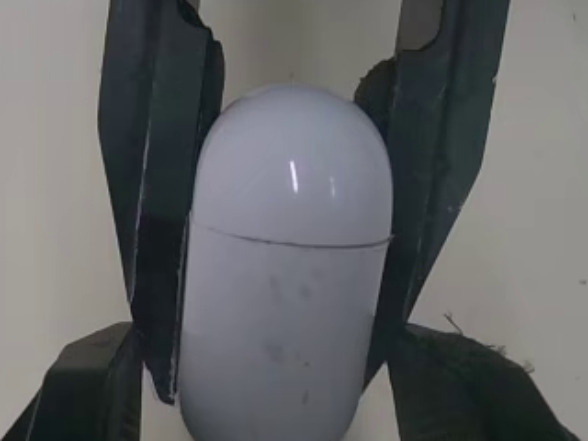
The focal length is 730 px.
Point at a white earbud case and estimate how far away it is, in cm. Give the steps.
Position in the image: (285, 287)
Endpoints: (186, 259), (380, 291)
Span in the image = √((380 − 186)² + (291 − 259)²) = 197 px
Physical span ≈ 2.3 cm
Distance from the camera = focal length × physical span / span in the image = 730 × 2.3 / 197 = 8.5 cm
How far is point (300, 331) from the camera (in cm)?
8.0
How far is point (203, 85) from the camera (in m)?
0.090
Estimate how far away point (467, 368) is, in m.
0.074
